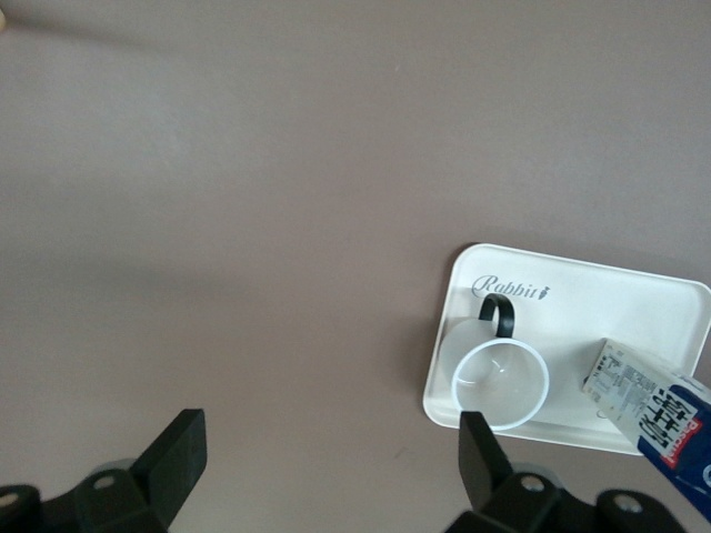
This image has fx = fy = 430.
Operator: From the camera, how far is the surface at (451,118)? Round it.
Robot: I'd say 0.45m.
Operator: What is the distance between the camera and the surface at (422,113)? Round it.
Robot: Estimated at 0.45m.
Operator: If I'm looking through this camera, how far away is the surface at (440,146)? Round it.
Robot: The camera is 0.46m from the surface at (440,146).
Operator: Say the depth of the surface at (371,420). Round it.
Robot: It's 0.52m away.
Operator: Please tell me the depth of the surface at (203,227) as seen from the camera. Round it.
Robot: About 0.47m.
Operator: how far away is the surface at (493,265) from the camera in this shot
Round it.
Robot: About 0.48m.
Operator: Quick one: depth of the surface at (310,381)? Round it.
Robot: Estimated at 0.51m.
